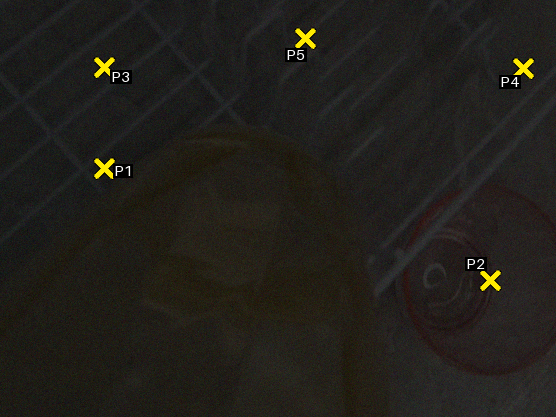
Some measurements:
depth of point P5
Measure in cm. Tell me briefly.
Close to 35.9 cm.
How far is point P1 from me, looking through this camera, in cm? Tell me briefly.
It's roughly 35.5 cm from the lens.
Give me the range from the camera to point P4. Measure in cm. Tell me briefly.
That's 34.9 cm.
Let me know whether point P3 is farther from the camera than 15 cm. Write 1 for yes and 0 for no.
1
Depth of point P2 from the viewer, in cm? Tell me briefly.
Around 33.2 cm.
